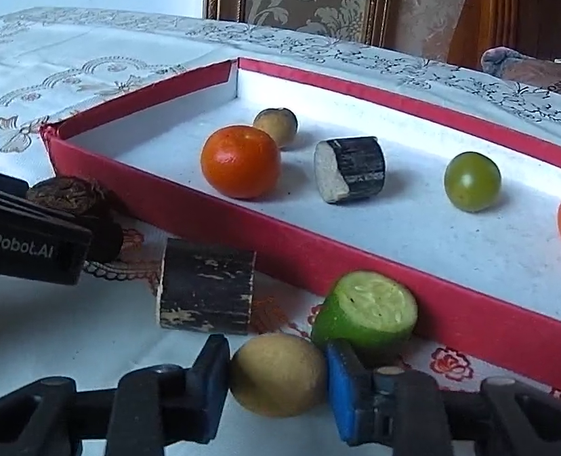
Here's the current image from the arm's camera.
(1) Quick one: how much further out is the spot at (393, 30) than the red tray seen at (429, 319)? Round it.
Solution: 95 cm
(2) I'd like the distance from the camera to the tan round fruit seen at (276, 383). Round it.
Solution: 13 cm
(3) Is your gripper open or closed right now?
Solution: It's partly closed, with a round tan object between its fingers.
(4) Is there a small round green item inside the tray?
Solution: Yes, there is.
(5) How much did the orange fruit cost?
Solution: Can't tell from a photo.
